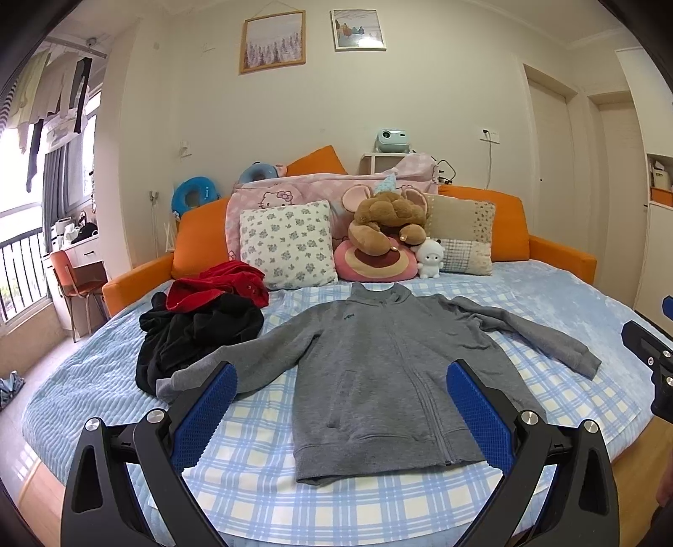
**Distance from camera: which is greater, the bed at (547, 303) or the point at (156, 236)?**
The point at (156, 236) is more distant.

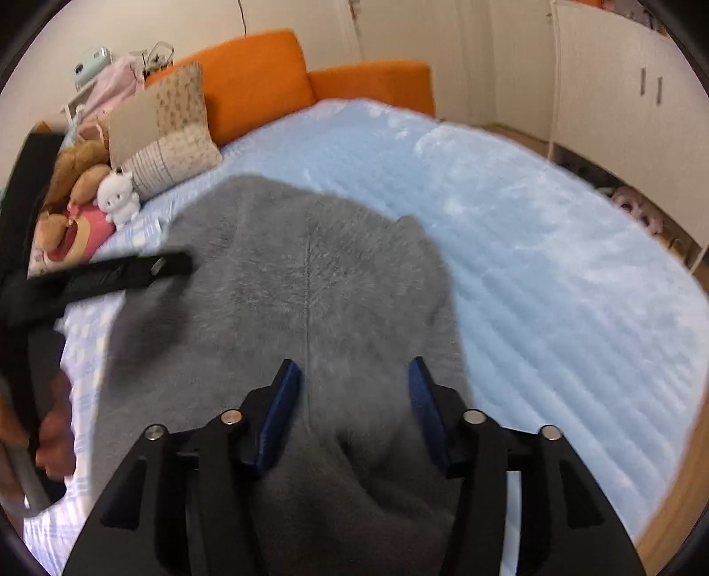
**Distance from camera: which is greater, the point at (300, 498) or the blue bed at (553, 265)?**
The blue bed at (553, 265) is more distant.

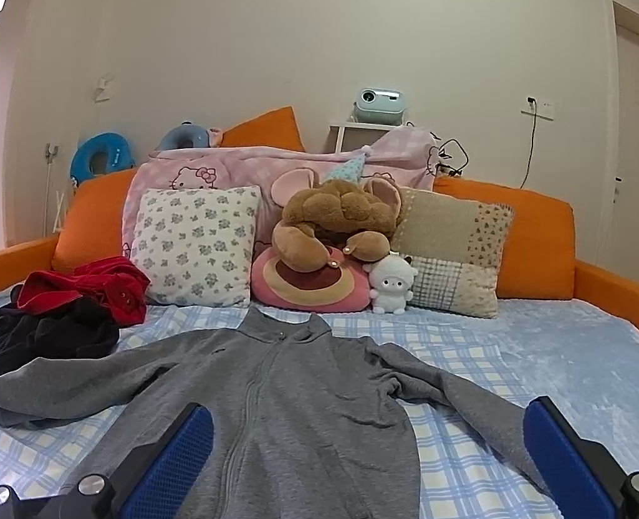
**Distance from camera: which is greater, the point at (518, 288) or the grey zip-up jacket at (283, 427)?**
The point at (518, 288) is more distant.

